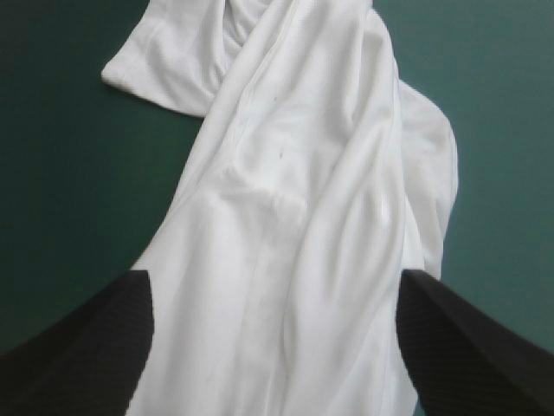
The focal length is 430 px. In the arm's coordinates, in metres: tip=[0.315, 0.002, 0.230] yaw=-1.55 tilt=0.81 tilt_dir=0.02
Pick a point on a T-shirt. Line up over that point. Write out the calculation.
T-shirt: at (295, 173)
Going straight down, the gripper lands at: (277, 348)
Gap right in the picture: about 0.015 m
Gap up in the picture: about 0.112 m
Picture right, in the arm's axes = (cos(yaw), sin(yaw)) = (cos(-1.55), sin(-1.55)) = (0.021, -1.000)
Picture up, in the arm's axes = (-sin(yaw), cos(yaw)) = (1.000, 0.021)
Move = gap right * picture right + gap up * picture up = 0.015 * (0.021, -1.000) + 0.112 * (1.000, 0.021) = (0.112, -0.013) m
Goal = tip + move = (0.315, 0.002) + (0.112, -0.013) = (0.427, -0.011) m
Distance to move = sqrt(0.112^2 + (-0.013)^2) = 0.113 m
Lined up before moving (within 0.02 m)? 0.113 >= 0.02, so no
